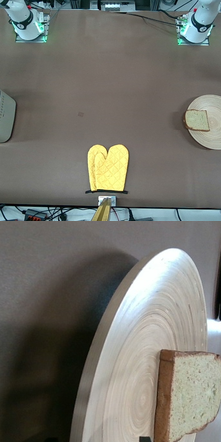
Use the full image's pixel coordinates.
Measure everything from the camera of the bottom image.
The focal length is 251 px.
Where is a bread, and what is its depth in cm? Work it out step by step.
Position in the image: (191, 396)
Opposite edges: (186, 434), (193, 352)
Size in pixels = √((193 - 186)² + (434 - 352)²) = 82 px
Physical size ≈ 10.6 cm
Distance = focal length · physical size / size in pixels = 251 · 10.6 / 82 = 32.4 cm
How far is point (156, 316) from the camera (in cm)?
25.6
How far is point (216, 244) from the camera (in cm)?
57.9
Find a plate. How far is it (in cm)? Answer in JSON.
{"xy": [126, 410], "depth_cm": 23.4}
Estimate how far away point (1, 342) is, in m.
0.129
